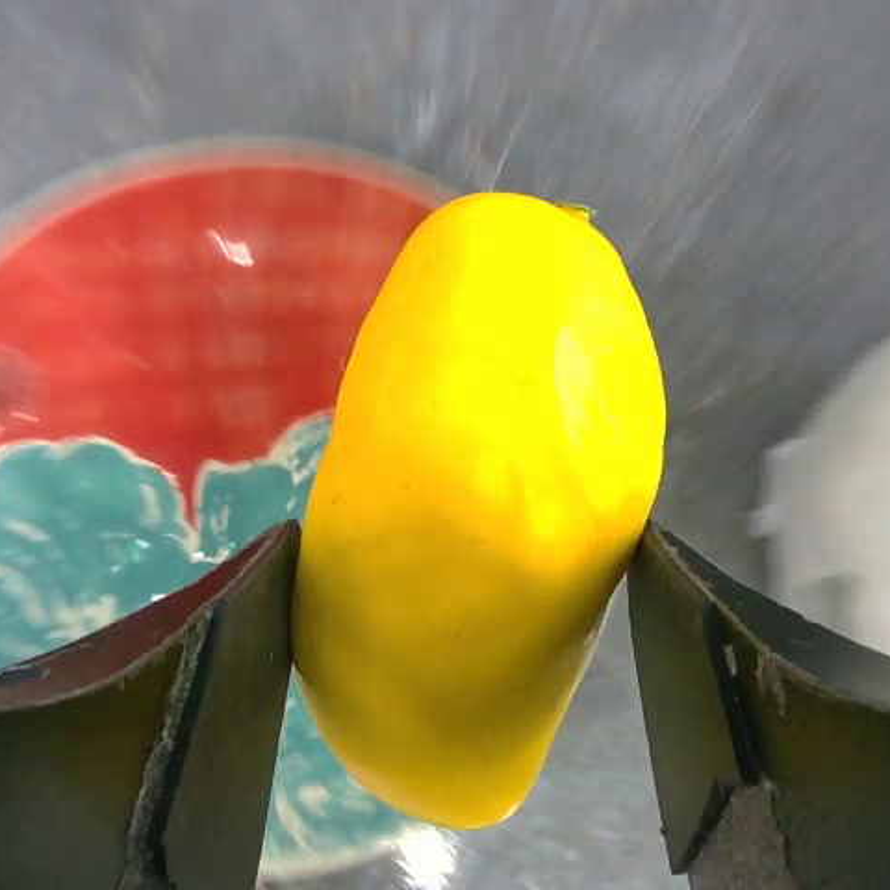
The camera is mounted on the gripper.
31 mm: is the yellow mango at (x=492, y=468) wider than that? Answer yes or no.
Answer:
Yes
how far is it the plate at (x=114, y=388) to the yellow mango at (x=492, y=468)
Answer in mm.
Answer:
My estimate is 160 mm.
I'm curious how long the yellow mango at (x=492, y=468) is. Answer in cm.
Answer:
11.1 cm end to end.
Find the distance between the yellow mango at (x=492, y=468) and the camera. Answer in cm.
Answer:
It's about 11.0 cm away.
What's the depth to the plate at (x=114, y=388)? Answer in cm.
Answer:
22.1 cm or so.
